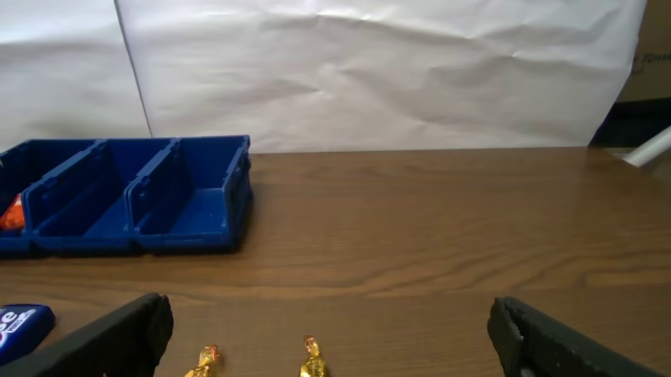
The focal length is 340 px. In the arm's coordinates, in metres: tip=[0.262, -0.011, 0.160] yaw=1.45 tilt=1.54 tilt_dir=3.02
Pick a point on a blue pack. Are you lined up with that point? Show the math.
Blue pack: pixel (26, 318)
Spot straight below the gripper: below the picture
Offset right in the picture: about -0.249 m
Offset up in the picture: about 0.110 m
Picture right, in the arm's axes = (cos(yaw), sin(yaw)) = (cos(1.45), sin(1.45)) = (0.121, 0.993)
Picture up, in the arm's axes = (-sin(yaw), cos(yaw)) = (-0.993, 0.121)
Move = offset right * picture right + offset up * picture up = -0.249 * (0.121, 0.993) + 0.110 * (-0.993, 0.121) = (-0.139, -0.234) m
Goal = tip + move = (0.262, -0.011) + (-0.139, -0.234) = (0.123, -0.245) m
Length of the move = sqrt((-0.139)^2 + (-0.234)^2) = 0.272 m
Lined up (within 0.02 m)? 0.272 >= 0.02, so no
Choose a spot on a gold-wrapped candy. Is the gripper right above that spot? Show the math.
Gold-wrapped candy: pixel (208, 362)
Spot straight below the gripper: below the picture
Offset right in the picture: about -0.098 m
Offset up in the picture: about 0.087 m
Picture right, in the arm's axes = (cos(yaw), sin(yaw)) = (cos(1.45), sin(1.45)) = (0.121, 0.993)
Picture up, in the arm's axes = (-sin(yaw), cos(yaw)) = (-0.993, 0.121)
Move = offset right * picture right + offset up * picture up = -0.098 * (0.121, 0.993) + 0.087 * (-0.993, 0.121) = (-0.098, -0.087) m
Goal = tip + move = (0.262, -0.011) + (-0.098, -0.087) = (0.164, -0.098) m
Length of the move = sqrt((-0.098)^2 + (-0.087)^2) = 0.131 m
Lined up (within 0.02 m)? 0.131 >= 0.02, so no
